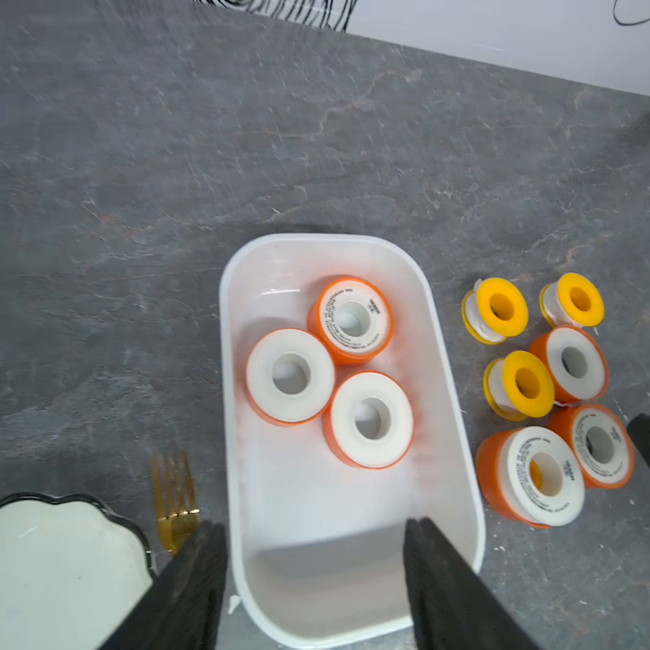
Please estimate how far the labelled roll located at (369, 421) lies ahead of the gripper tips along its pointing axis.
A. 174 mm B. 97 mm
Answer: A
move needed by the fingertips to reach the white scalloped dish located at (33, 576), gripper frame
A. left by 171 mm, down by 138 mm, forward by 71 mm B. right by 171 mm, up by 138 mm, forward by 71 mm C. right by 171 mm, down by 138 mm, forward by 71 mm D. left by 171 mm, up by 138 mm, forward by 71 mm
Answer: A
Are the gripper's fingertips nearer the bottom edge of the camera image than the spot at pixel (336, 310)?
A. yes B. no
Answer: A
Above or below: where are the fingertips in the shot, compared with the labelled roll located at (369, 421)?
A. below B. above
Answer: A
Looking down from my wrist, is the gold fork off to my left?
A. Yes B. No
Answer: A
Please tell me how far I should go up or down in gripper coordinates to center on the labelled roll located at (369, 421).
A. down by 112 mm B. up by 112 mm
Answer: A
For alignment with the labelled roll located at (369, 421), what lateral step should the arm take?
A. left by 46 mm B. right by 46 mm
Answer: B
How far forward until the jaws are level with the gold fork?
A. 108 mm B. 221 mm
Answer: A
